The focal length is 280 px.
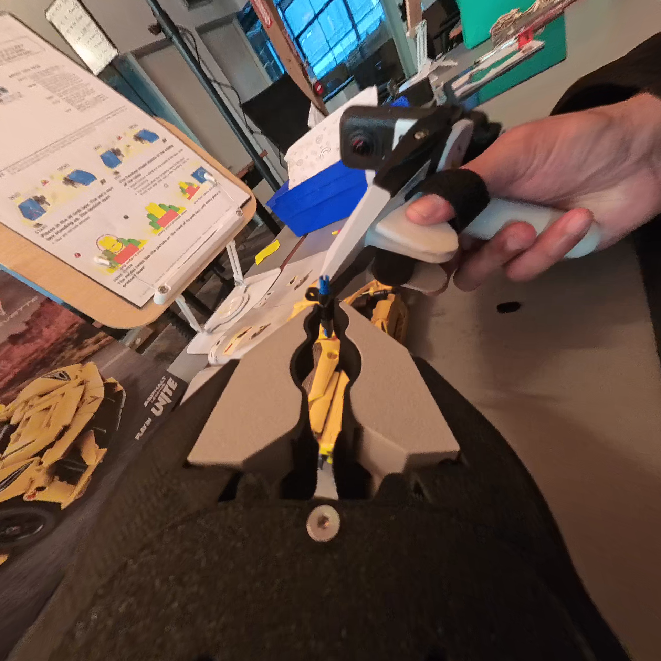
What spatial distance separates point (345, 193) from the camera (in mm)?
528

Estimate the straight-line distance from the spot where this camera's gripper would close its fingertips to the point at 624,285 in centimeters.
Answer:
20.1

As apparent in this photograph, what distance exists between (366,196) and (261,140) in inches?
213.88

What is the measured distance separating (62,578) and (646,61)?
650 millimetres

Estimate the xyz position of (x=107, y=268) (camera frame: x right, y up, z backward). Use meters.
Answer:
(-0.309, 0.086, -0.385)

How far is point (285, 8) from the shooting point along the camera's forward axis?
4.911 m

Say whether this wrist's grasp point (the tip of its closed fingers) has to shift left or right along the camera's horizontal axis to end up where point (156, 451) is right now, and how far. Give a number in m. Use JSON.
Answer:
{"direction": "left", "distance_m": 0.041}

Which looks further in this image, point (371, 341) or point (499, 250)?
point (499, 250)

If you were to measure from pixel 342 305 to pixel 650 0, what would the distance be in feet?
2.648

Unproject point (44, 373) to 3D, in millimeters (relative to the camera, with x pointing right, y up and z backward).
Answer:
(-343, -52, -333)

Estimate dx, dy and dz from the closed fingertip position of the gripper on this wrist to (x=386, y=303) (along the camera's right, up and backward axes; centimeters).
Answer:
(5.1, 1.1, -10.0)

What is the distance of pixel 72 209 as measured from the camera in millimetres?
384

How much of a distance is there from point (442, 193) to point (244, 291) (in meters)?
0.531

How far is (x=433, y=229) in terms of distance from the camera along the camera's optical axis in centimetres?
14.8

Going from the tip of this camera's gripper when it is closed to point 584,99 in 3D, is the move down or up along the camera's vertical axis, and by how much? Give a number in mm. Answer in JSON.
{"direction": "up", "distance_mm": 136}

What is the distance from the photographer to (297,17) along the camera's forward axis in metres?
4.984

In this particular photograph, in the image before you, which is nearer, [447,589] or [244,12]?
[447,589]

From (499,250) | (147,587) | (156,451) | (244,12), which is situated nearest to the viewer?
(147,587)

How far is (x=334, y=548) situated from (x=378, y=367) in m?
0.053

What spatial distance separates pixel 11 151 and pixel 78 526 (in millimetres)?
491

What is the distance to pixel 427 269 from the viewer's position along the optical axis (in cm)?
18.1

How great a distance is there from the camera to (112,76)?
10.629 feet

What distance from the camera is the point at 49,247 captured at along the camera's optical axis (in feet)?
1.185

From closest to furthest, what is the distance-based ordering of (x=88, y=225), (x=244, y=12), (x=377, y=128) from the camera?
(x=377, y=128), (x=88, y=225), (x=244, y=12)

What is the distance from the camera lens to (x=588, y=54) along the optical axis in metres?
0.452

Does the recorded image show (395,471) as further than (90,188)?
No

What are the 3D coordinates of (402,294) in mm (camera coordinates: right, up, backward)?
(81, 41, -311)
